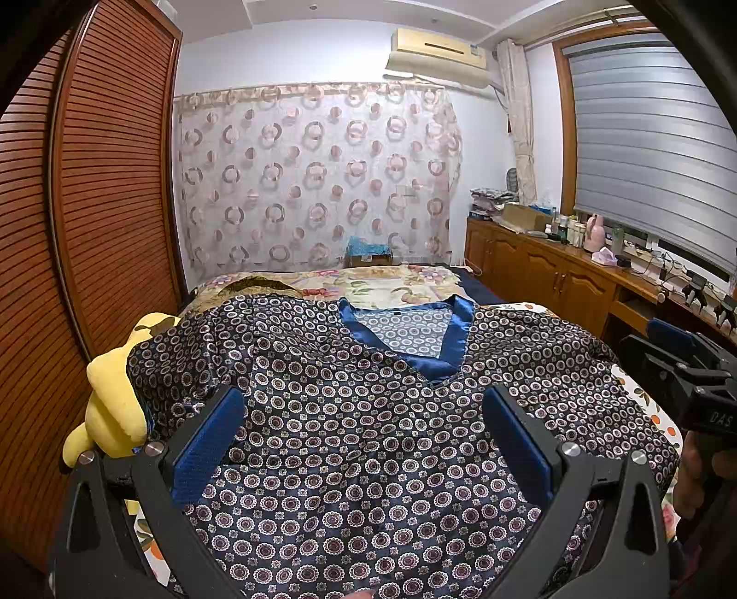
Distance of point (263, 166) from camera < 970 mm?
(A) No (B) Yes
A
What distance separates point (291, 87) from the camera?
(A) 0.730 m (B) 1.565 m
B
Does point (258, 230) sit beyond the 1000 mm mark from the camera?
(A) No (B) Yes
B
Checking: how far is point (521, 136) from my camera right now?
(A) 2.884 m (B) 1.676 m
B
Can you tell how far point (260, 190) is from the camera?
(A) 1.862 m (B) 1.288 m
A
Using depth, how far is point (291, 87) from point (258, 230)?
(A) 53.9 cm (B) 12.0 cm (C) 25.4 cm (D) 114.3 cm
D
